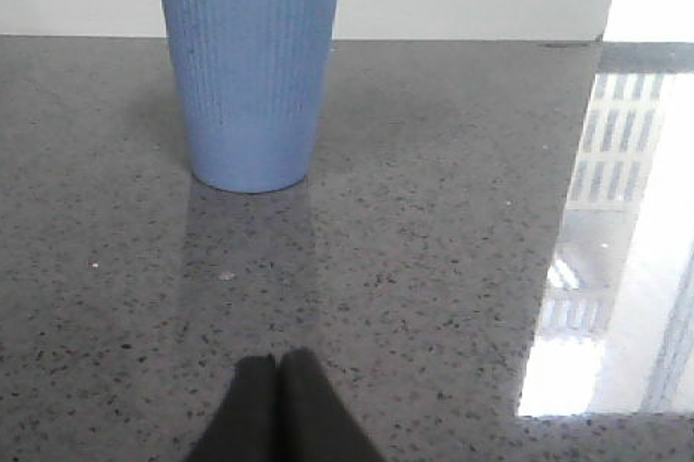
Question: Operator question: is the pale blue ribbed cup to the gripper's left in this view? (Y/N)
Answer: Y

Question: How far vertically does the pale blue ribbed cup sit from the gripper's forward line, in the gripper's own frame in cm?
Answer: 2.6cm up

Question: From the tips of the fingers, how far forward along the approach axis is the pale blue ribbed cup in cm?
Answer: 19.6cm

